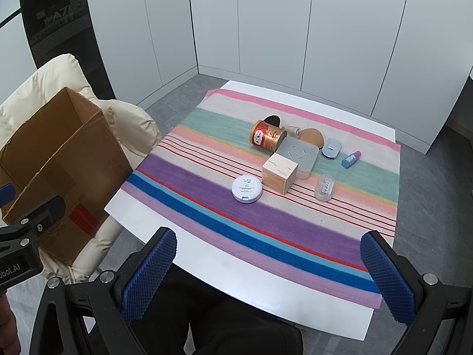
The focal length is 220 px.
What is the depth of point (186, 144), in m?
0.489
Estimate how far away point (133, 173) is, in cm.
42.8
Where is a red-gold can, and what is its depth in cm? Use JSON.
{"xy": [266, 136], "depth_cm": 44.4}
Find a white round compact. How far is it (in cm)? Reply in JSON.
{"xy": [247, 188], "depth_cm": 39.8}
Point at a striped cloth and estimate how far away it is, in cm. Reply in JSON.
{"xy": [302, 239], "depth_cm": 35.4}
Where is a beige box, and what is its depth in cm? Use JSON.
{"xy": [278, 171], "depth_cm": 38.1}
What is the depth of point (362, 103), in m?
1.174
